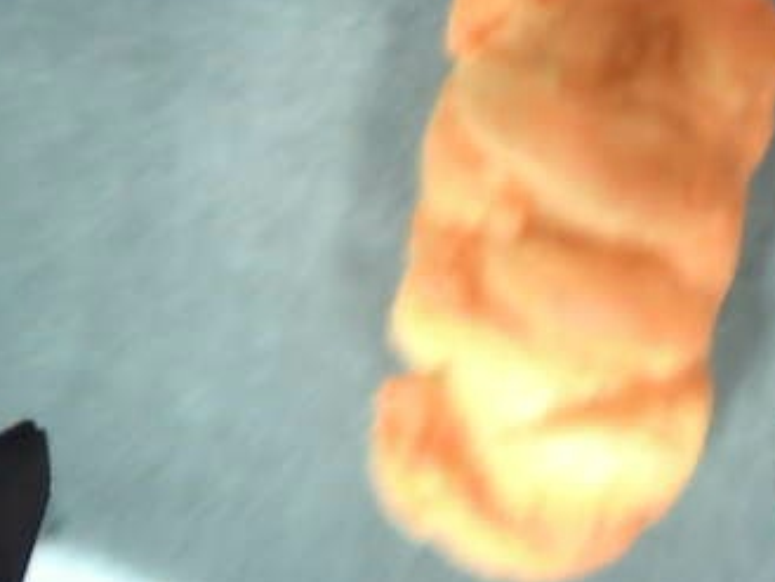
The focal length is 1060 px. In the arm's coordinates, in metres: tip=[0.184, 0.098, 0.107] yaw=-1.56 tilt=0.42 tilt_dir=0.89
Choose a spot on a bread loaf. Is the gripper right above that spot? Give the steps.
Bread loaf: at (583, 253)
Where the gripper would land: (515, 354)
Error right in the picture ≈ 0.009 m
Error up in the picture ≈ 0.017 m
Picture right, in the arm's axes = (cos(yaw), sin(yaw)) = (cos(-1.56), sin(-1.56)) = (0.011, -1.000)
Picture up, in the arm's axes = (-sin(yaw), cos(yaw)) = (1.000, 0.011)
Move = error right × picture right + error up × picture up = 0.009 × (0.011, -1.000) + 0.017 × (1.000, 0.011) = (0.017, -0.009) m
New position = tip + move = (0.184, 0.098) + (0.017, -0.009) = (0.201, 0.089) m
Length of the move = √(0.017² + (-0.009)²) = 0.019 m
Lined up (within 0.02 m)? 0.019 < 0.02, so yes
